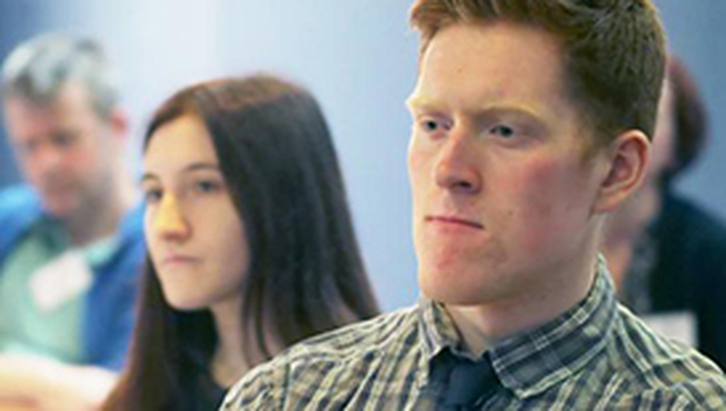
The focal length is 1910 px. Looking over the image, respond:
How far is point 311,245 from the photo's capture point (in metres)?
2.79

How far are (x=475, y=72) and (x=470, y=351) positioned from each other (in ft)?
0.84

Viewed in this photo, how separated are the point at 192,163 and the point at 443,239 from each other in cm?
118

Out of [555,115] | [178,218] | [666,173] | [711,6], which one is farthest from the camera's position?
[711,6]

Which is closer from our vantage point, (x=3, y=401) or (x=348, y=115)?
(x=3, y=401)

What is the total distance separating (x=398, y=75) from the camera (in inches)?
315

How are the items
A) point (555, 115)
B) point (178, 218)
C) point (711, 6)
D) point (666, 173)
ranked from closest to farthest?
point (555, 115), point (178, 218), point (666, 173), point (711, 6)

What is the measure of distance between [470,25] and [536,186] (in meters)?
0.15

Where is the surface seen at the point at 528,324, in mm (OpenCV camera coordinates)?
(147, 106, 1712)

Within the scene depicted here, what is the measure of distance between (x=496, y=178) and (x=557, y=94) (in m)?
0.09

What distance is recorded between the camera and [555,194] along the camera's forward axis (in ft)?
5.47

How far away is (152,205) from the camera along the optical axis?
111 inches

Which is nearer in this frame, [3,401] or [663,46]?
[663,46]

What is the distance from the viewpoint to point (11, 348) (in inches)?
196

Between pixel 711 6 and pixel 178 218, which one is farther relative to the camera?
pixel 711 6

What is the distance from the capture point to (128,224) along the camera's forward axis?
15.3 feet

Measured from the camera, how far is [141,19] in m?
8.58

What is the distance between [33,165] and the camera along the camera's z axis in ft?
16.7

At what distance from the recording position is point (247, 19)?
833 centimetres

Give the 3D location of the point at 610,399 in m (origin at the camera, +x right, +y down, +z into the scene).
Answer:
(0.22, 0.17, 1.67)

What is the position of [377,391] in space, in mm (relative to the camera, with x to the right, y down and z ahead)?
(14, 172, 1768)

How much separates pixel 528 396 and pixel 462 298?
0.11 metres

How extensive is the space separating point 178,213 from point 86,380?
187 centimetres
